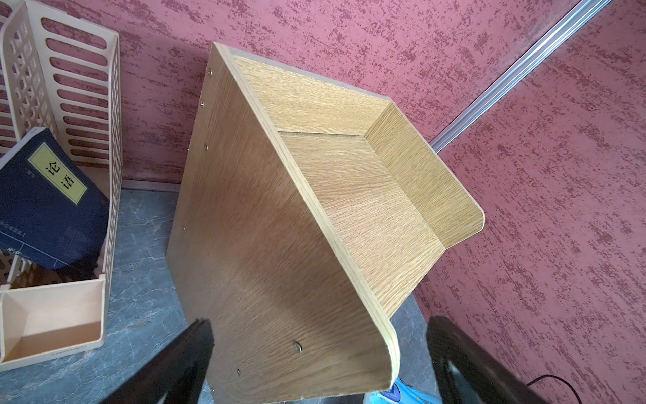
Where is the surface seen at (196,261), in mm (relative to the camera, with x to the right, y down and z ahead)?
(-168, 79, 308)

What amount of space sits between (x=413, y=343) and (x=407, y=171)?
524 millimetres

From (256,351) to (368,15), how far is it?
0.49 meters

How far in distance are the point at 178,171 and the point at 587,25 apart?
3.336ft

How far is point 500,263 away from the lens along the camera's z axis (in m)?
0.65

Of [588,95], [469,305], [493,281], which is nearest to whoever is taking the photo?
[588,95]

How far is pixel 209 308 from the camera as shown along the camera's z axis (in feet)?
1.01

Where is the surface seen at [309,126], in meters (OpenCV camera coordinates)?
(-0.016, -0.102, 0.336)

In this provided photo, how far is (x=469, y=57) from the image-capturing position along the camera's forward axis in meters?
0.54

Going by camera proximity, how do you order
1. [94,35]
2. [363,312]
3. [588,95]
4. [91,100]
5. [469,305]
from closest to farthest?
1. [363,312]
2. [94,35]
3. [91,100]
4. [588,95]
5. [469,305]

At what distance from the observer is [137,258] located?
16.28 inches

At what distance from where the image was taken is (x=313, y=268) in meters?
0.15

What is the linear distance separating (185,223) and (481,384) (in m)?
0.34

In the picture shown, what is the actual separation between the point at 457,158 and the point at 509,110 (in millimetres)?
173

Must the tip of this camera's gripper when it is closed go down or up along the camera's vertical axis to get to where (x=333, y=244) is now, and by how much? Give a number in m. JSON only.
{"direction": "up", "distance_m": 0.025}

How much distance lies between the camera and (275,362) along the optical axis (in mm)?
204

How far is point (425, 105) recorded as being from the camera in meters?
0.63

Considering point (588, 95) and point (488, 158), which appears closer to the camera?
point (588, 95)

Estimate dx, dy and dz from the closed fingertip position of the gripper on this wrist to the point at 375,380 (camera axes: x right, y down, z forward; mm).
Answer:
(31, 45, 33)

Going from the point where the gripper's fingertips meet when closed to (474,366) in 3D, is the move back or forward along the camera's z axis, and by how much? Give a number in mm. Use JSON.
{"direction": "back", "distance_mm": 28}

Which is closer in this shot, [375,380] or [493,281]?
[375,380]

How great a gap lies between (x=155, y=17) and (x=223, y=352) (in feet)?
1.41

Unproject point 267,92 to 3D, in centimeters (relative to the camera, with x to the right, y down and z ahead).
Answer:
(-5.8, -11.2, 25.2)

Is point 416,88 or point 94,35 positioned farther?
point 416,88

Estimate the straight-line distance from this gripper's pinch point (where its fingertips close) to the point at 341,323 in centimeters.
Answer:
5.0

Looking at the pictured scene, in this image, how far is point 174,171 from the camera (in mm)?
526

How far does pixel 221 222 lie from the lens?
23.6cm
